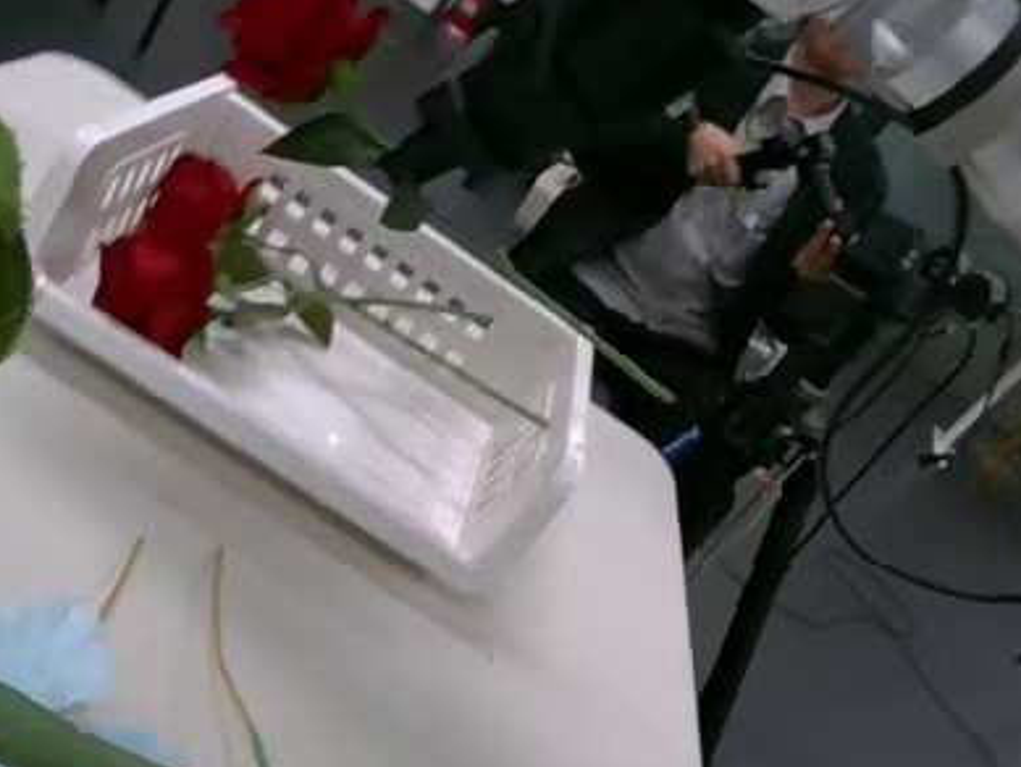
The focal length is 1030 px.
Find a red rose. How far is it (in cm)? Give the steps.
Pixel: (137, 282)
Endpoints: (99, 279), (209, 306)
Apparent size = √((209 - 99)² + (306 - 279)²) = 113 px
Real size ≈ 7.3 cm
Distance = focal length × real size / apparent size = 1030 × 7.3 / 113 = 66.5 cm
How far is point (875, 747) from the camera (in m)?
2.48
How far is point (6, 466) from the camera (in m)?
0.54
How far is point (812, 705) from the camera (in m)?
2.48
